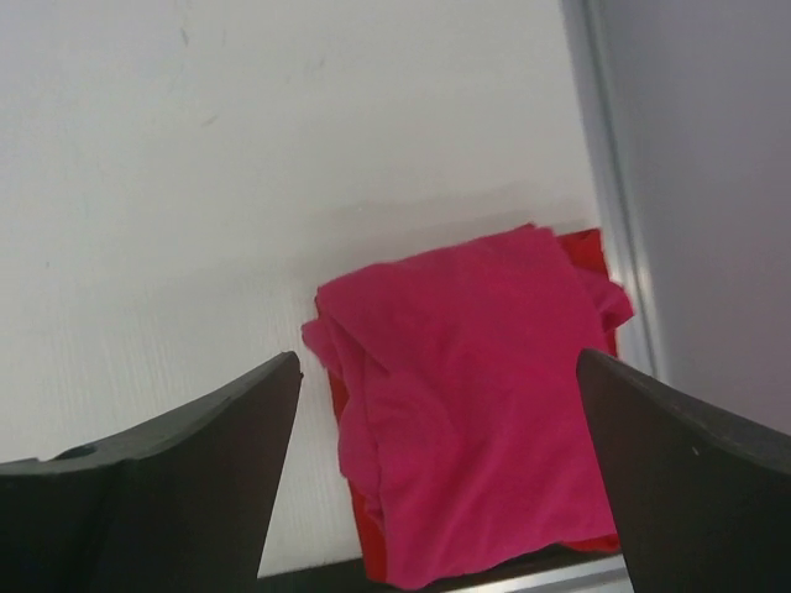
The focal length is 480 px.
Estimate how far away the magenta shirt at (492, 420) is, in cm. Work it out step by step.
Physical size ≈ 21.5 cm
Edge pixels: (448, 247), (526, 552)
Size in the image = √((526 - 448)² + (552 - 247)²) = 315 px
Distance from the camera = focal length · physical size / size in the image = 480 · 21.5 / 315 = 32.8 cm
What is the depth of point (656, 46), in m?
0.344
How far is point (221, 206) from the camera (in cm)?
37.6
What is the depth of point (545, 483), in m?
0.331
